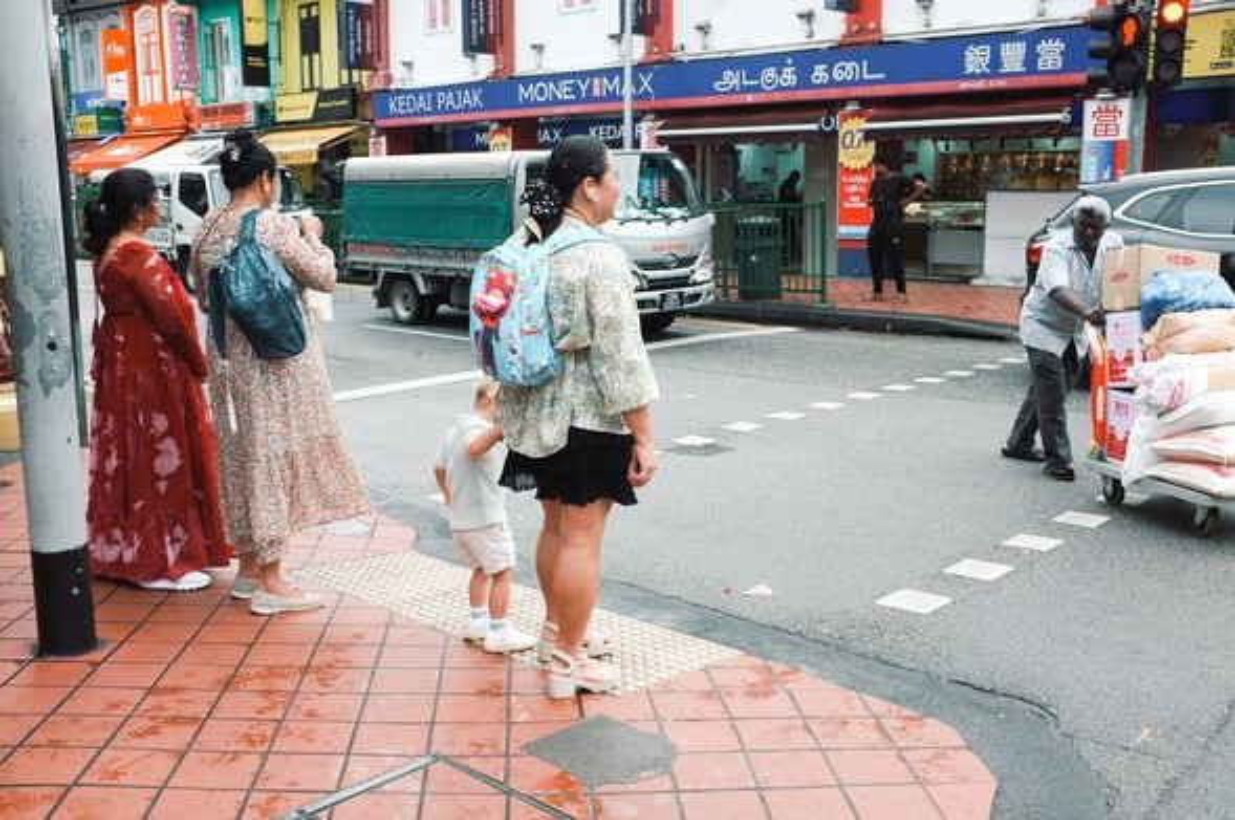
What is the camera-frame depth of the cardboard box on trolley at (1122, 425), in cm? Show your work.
Edge pixels: (1122, 390), (1121, 461)
Physical span parallel to the image plane ≈ 37.2 cm
Span in the image = √((1122 − 1121)² + (461 − 390)²) = 71 px
Focal length ≈ 1290 px
Depth = focal length × physical span ÷ span in the image = 1290 × 37.2 ÷ 71 = 675.9 cm
